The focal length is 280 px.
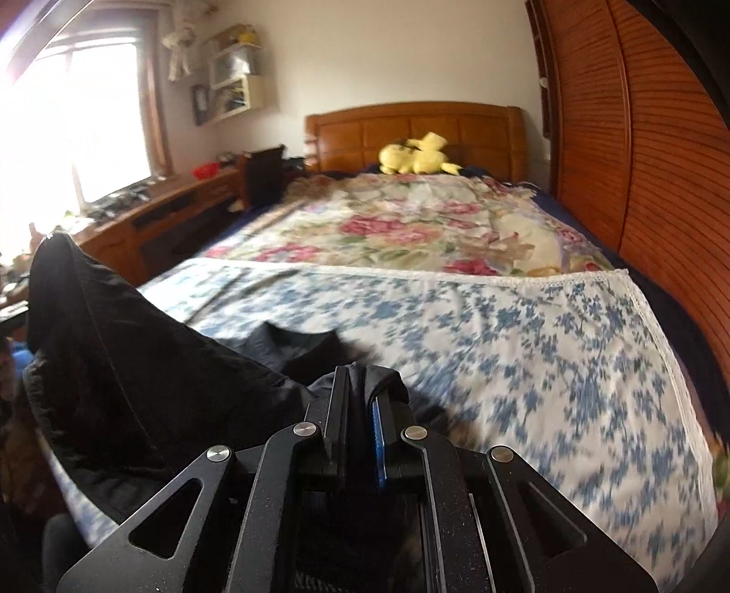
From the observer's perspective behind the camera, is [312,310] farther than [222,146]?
No

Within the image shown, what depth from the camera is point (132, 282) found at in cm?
105.6

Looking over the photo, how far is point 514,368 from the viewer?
0.355 meters

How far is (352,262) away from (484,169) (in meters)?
1.290

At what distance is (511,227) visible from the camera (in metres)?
0.792

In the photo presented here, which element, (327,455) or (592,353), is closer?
(327,455)

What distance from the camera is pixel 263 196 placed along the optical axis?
1397 mm

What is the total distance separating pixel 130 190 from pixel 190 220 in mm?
464

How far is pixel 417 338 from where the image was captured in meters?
0.453

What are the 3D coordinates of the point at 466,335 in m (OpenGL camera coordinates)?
(0.179, -0.054, -0.436)

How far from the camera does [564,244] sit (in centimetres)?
56.4

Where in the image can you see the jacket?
(123,347)

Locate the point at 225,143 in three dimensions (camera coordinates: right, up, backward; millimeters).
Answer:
(-1134, 1353, -1927)

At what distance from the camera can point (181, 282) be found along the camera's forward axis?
0.760m

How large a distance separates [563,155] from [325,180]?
4.422ft

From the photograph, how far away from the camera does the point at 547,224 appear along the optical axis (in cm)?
66.7

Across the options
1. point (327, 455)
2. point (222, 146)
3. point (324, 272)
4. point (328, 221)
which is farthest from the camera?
point (222, 146)

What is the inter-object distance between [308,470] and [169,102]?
7.862ft
